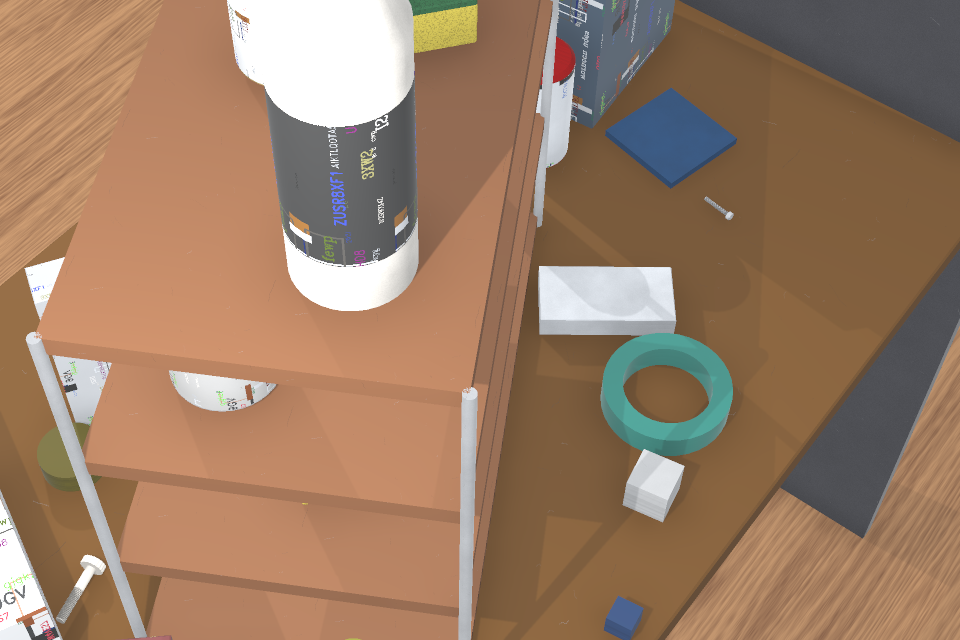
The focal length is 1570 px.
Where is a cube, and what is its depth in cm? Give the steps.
Position in the image: (653, 485)
Edges: (641, 512), (664, 458)
Size in pixels = sqrt((664 - 641)^2 + (512 - 458)^2) = 59 px
True size: about 4.8 cm
Depth = focal length * true size / size in pixels = 1570 * 4.8 / 59 = 127.7 cm
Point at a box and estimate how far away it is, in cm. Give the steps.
Position in the image: (605, 300)
Edges: (539, 300), (673, 300)
Size in pixels = 673 - 539 = 134 px
True size: about 11.8 cm
Depth = focal length * true size / size in pixels = 1570 * 11.8 / 134 = 138.3 cm
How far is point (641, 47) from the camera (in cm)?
155.6
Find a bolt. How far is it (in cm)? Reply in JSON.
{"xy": [80, 586], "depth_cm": 121.6}
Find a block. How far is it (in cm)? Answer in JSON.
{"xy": [623, 619], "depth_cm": 119.8}
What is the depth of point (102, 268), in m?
0.903
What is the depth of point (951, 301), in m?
1.684
